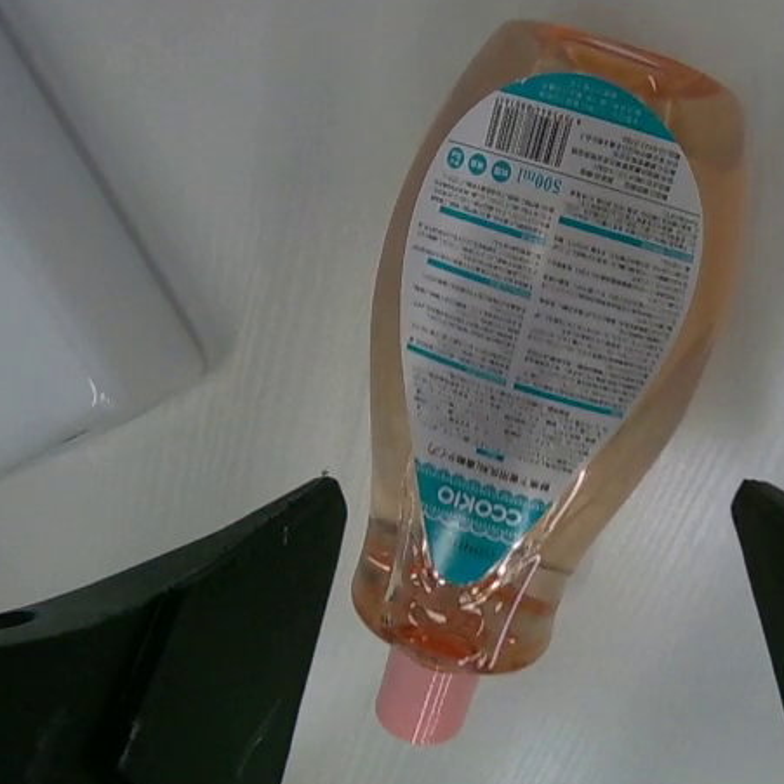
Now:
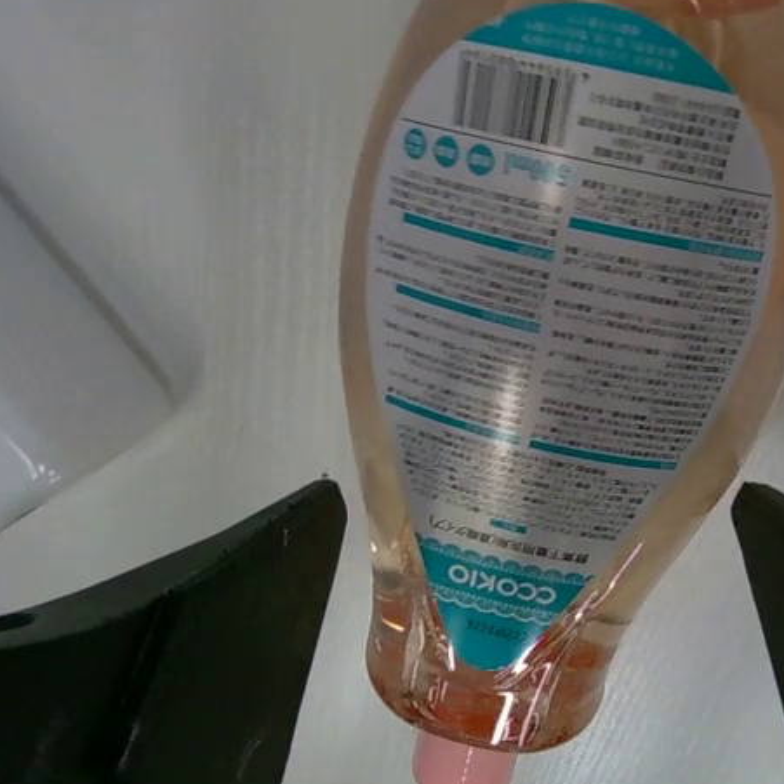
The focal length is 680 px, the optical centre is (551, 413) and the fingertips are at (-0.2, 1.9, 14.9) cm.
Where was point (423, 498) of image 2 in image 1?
[425, 428]
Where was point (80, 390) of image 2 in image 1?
[139, 338]
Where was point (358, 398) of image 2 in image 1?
[384, 349]
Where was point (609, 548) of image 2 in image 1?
[566, 479]
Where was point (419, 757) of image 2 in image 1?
[386, 687]
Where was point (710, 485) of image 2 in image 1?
[648, 440]
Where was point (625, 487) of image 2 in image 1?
[583, 428]
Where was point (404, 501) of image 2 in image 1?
[409, 433]
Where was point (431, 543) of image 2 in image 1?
[427, 467]
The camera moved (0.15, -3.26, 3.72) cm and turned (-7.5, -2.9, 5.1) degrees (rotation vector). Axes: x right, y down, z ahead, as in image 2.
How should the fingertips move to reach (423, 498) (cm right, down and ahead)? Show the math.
Match in image 1: (425, 428)
Lens distortion: small
Without the rotation = (425, 428) rotated by (7.5, 2.9, -5.1) degrees = (458, 349)
Parallax in y = 349 - 498 = -149 px
Pixels from centre = 349 - 413 = -64 px
Depth = (focal length × move down - pixels from centre × move ahead) / parallax = (680 × (-3.26) - (-64) × 3.72) / (-149) = (-2216.8 - (-238.08)) / (-149) = -1978.72 / (-149) = 13.3 cm
Right of the camera = (x - centre x) × depth / focal length = (423 - 551) × 13.3 / 680 = -2.5 cm
Down from the camera = (y - centre y) × depth / focal length = (498 - 413) × 13.3 / 680 = 1.7 cm
From the fingertips = (right, down, depth) - fingertips = (-2.5, 1.7, 13.3) - (-0.2, 1.9, 14.9) = (-2.3, -0.2, -1.6) cm
Would the fingertips close on that exact spot? maybe
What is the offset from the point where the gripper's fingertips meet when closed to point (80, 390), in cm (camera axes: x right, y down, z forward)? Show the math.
Match in image 1: (139, 338)
Lens distortion: small
Without the rotation = (139, 338) rotated by (7.5, 2.9, -5.1) degrees = (168, 285)
Parallax in y = 285 - 390 = -105 px
Pixels from centre = 285 - 413 = -128 px
Depth = (focal length × move down - pixels from centre × move ahead) / parallax = (680 × (-3.26) - (-128) × 3.72) / (-105) = (-2216.8 - (-476.16)) / (-105) = -1740.64 / (-105) = 16.6 cm
Right of the camera ≈ -11.7 cm
Down from the camera ≈ -0.6 cm
From the fingertips = (right, down, depth) - fingertips = (-11.7, -0.6, 16.6) - (-0.2, 1.9, 14.9) = (-11.5, -2.5, 1.7) cm
Would the fingertips close on that exact spot? no
